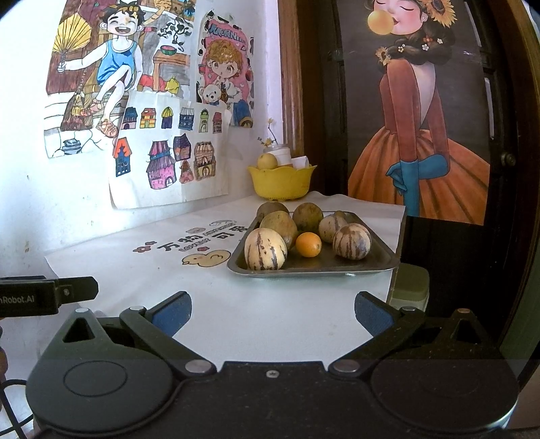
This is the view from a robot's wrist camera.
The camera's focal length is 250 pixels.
<question>Tell me the distance from the viewpoint to pixel (331, 349). Give it in meters. Round it.</question>
<answer>Roughly 0.17 metres</answer>
<question>the camera and pixel (268, 270) less than 0.2 metres apart? (Y/N)</question>
<answer>N</answer>
<question>How far does pixel (314, 136) sit from pixel (271, 333)? Give it in meters. Round it.</question>
<answer>Roughly 0.84 metres</answer>
<question>Identify the one closer to the camera: pixel (271, 333) or pixel (314, 136).</question>
<answer>Pixel (271, 333)</answer>
<question>Looking at this photo, what's the depth of pixel (174, 130)? Give it in meters. Round it.</question>
<answer>Roughly 0.54 metres</answer>
<question>depth of pixel (194, 153)
Give it in meters. Round it.</question>
<answer>Roughly 0.61 metres</answer>
<question>What is the depth value of pixel (290, 84)? Give it in meters. Round it.</question>
<answer>Roughly 0.77 metres</answer>
